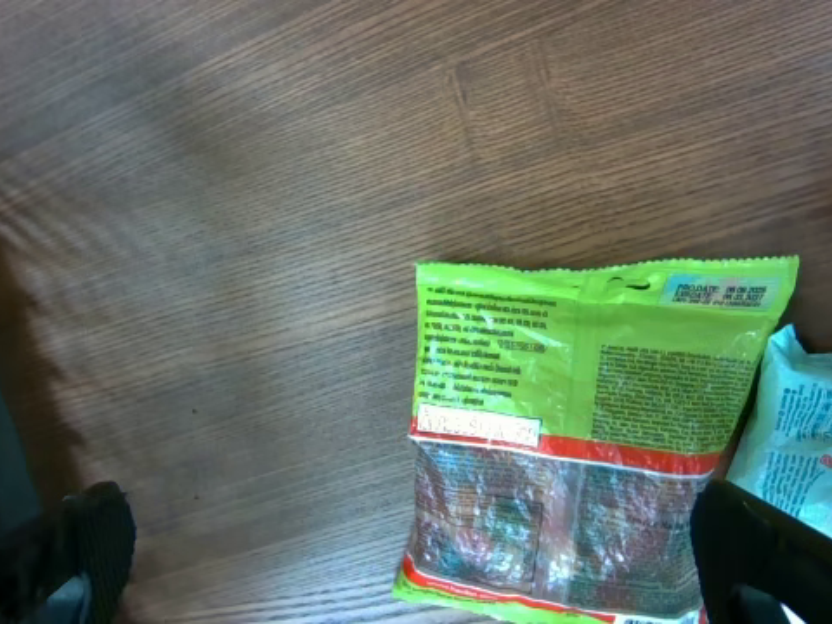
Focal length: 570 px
Does the end effector have to travel left to line up with the green snack bag at (590, 364)? Answer yes or no.
Answer: No
20 cm forward along the gripper axis — would that still leave it short of the green snack bag at (590, 364)? Answer yes or no.
Answer: No
